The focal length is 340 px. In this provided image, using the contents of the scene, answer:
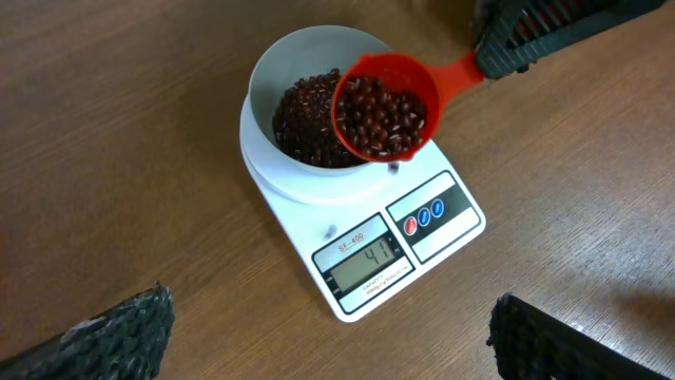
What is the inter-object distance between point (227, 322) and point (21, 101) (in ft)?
0.949

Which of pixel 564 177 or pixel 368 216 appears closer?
pixel 368 216

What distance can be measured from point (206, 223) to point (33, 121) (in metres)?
0.195

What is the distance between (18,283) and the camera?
10.74 inches

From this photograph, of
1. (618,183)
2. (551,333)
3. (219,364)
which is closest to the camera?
(551,333)

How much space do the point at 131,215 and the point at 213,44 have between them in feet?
0.624

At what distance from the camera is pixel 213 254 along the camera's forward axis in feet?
0.947

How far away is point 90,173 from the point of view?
305 millimetres

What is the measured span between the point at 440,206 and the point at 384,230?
5.4 centimetres

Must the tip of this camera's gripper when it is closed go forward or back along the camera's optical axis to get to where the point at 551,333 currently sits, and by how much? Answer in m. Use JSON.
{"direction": "back", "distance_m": 0.021}

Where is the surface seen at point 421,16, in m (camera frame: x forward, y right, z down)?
(0.383, 0.094, -0.196)

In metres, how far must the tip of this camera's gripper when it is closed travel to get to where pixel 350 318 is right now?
0.183

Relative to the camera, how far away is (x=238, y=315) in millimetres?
275

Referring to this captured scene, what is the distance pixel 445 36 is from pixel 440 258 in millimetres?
246

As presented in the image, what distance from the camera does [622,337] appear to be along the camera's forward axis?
28.8 centimetres

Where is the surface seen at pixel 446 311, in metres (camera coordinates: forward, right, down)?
(0.286, 0.091, 0.101)

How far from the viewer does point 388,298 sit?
0.273 metres

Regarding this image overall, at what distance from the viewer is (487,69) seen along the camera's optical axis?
0.169 meters

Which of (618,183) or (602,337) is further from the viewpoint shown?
(618,183)

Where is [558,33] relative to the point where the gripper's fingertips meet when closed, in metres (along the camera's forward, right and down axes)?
(0.064, 0.105, -0.108)

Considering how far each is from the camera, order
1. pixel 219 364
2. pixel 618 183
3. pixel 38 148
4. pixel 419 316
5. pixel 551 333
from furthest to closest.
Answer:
pixel 618 183, pixel 38 148, pixel 419 316, pixel 219 364, pixel 551 333

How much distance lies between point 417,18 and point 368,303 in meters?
0.310

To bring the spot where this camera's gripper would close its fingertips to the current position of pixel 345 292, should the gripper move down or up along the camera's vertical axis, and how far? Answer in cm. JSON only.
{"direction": "down", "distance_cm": 4.7}

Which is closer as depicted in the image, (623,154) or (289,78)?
(289,78)

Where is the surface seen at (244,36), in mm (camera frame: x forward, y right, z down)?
(360, -99, -163)

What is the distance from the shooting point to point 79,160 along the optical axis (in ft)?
1.009

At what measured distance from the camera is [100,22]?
1.168 feet
